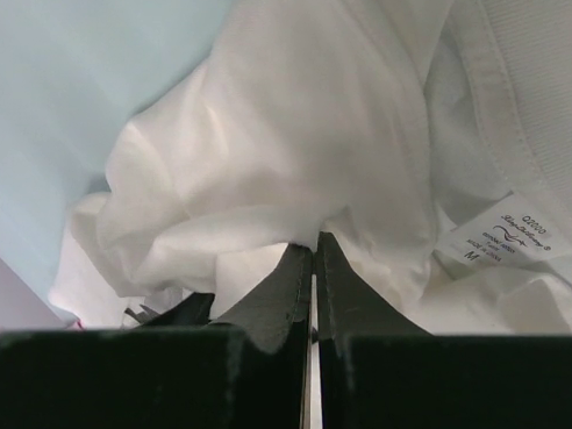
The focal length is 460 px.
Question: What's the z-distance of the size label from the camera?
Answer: approximately 13.6 cm

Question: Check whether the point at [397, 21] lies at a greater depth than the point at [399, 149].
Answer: no

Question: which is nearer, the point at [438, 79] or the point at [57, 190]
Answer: the point at [438, 79]

